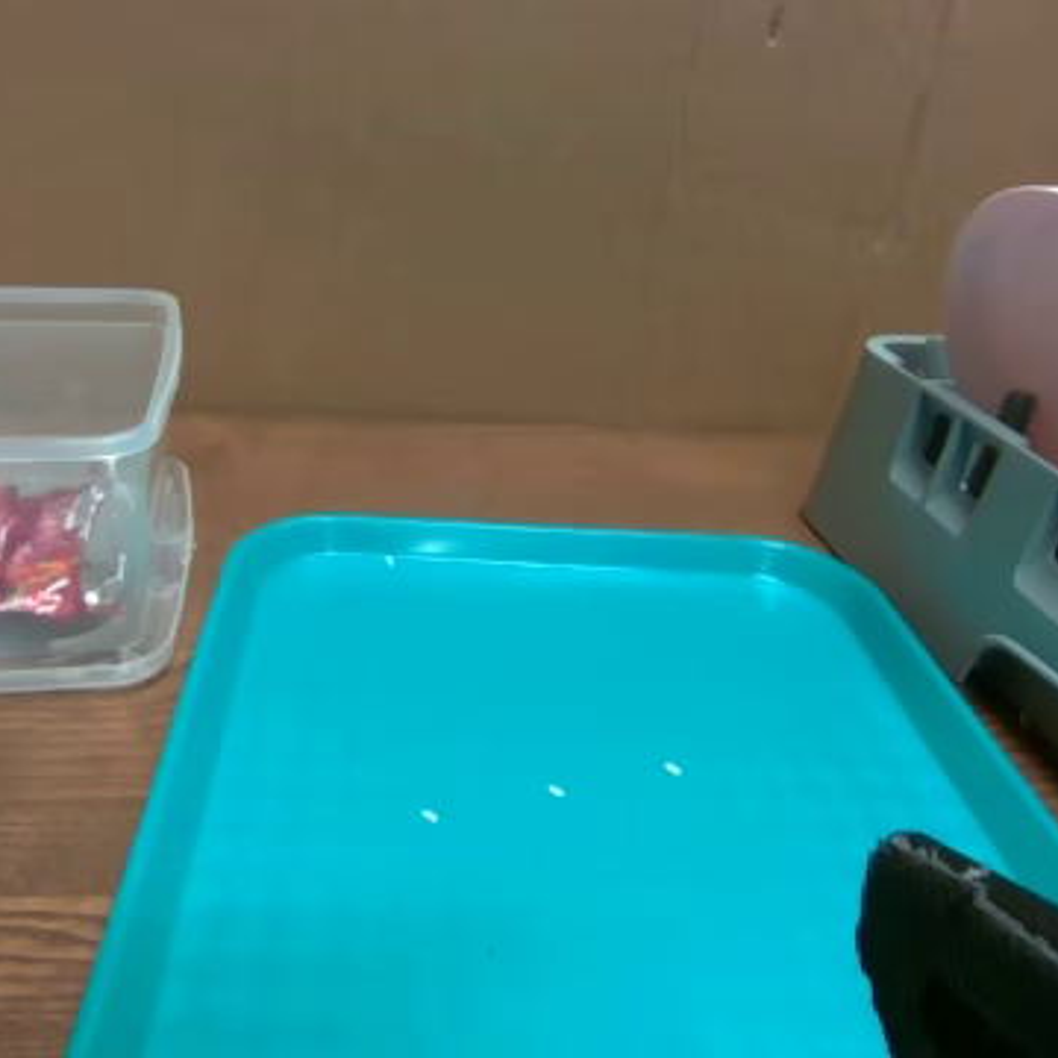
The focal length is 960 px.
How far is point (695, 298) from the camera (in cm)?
59.6
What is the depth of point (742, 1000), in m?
0.269
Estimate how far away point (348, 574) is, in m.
0.448
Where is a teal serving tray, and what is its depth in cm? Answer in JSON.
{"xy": [556, 747], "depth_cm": 35.4}
